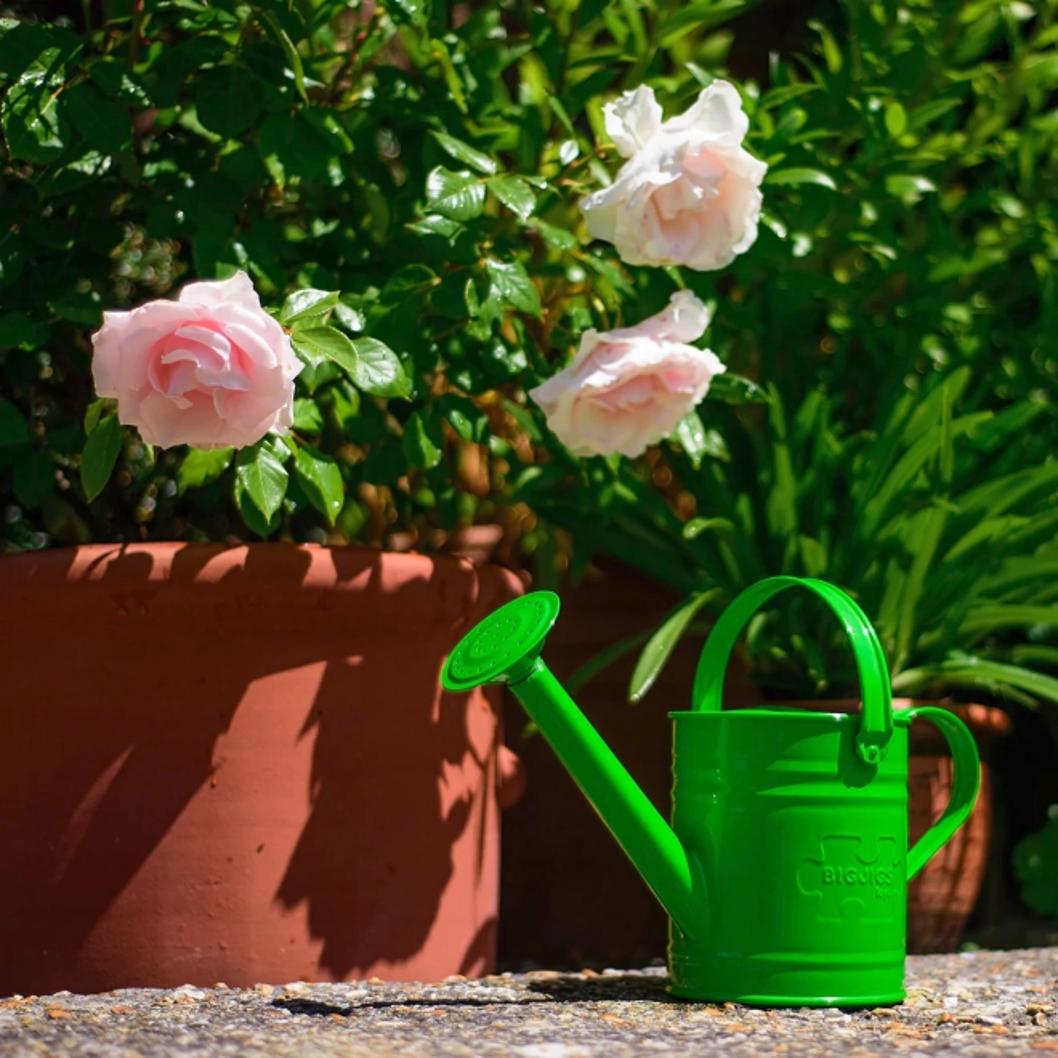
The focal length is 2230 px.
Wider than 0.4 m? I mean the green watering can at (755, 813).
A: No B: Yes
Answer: A: No
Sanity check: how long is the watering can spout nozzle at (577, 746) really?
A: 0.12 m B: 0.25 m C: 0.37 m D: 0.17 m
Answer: D: 0.17 m
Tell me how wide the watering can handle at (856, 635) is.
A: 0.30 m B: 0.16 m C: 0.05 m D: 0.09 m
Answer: D: 0.09 m
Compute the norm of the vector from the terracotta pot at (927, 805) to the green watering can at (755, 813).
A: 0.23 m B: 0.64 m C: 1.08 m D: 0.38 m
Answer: A: 0.23 m
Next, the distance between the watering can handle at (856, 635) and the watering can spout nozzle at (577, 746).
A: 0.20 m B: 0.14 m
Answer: B: 0.14 m
